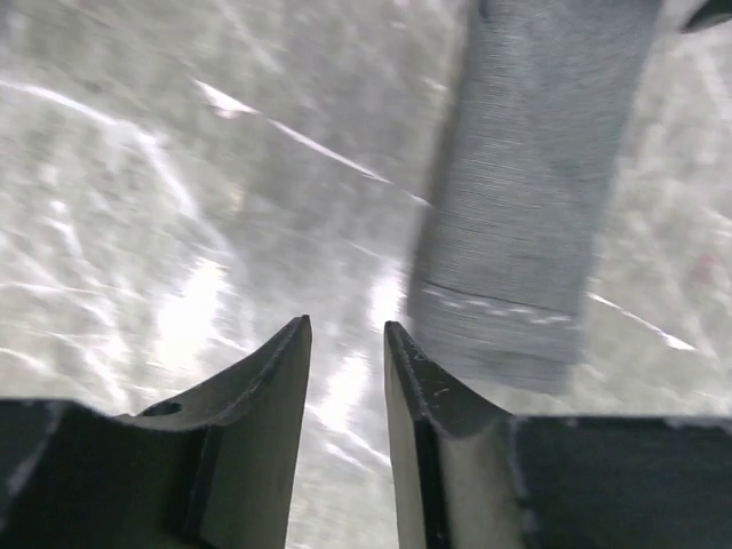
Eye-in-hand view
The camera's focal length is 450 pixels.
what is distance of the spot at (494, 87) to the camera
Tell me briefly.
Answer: Roughly 226 millimeters from the viewpoint.
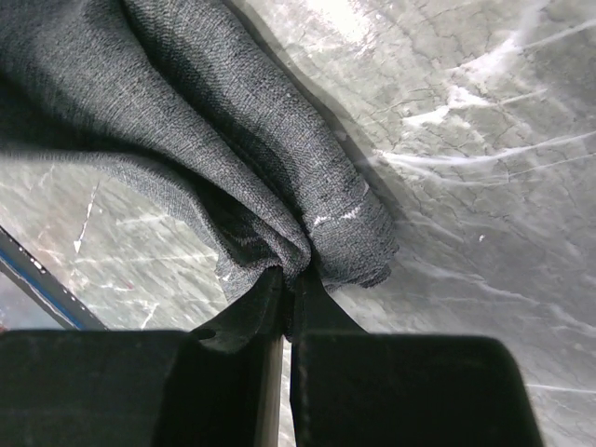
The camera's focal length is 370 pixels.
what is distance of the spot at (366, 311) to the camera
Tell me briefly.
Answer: Roughly 164 millimeters from the viewpoint.
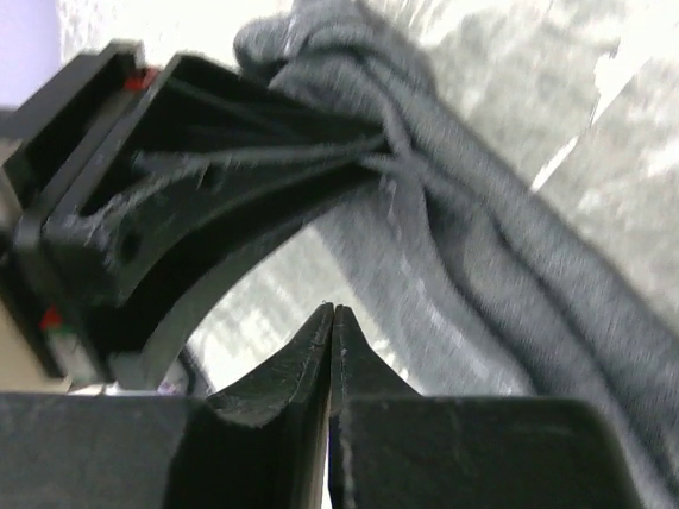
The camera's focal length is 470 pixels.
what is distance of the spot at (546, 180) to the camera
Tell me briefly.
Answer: Roughly 152 millimeters from the viewpoint.
